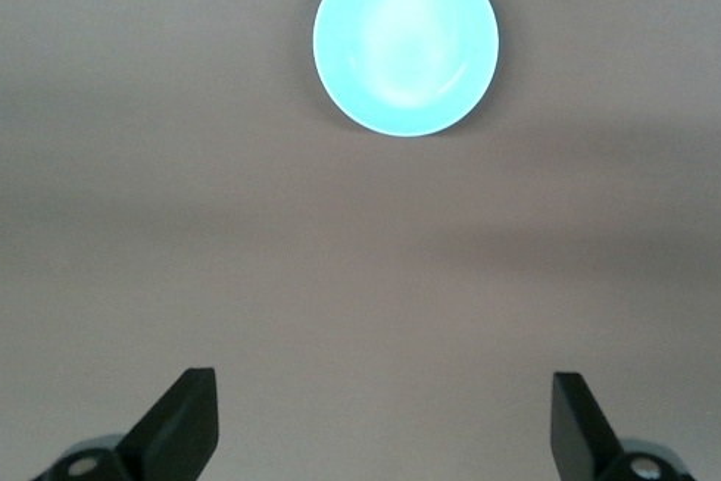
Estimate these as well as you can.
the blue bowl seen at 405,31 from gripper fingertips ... 280 mm
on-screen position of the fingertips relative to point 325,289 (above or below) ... below
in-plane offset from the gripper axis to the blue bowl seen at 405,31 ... 2 mm left, 133 mm up
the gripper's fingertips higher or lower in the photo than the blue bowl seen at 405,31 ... lower
